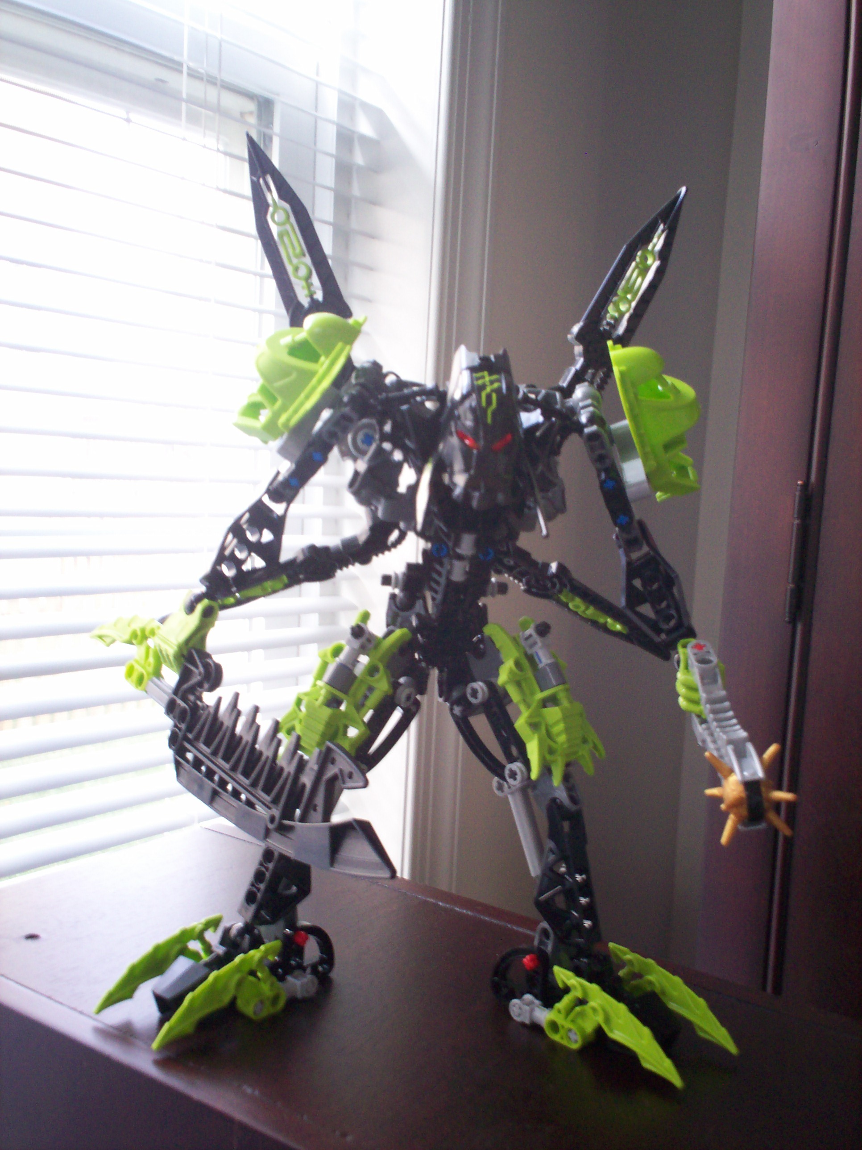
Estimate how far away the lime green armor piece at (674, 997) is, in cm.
40.2
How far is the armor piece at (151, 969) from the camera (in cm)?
40.9
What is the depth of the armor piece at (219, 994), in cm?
38.7
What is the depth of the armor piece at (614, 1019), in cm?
37.9
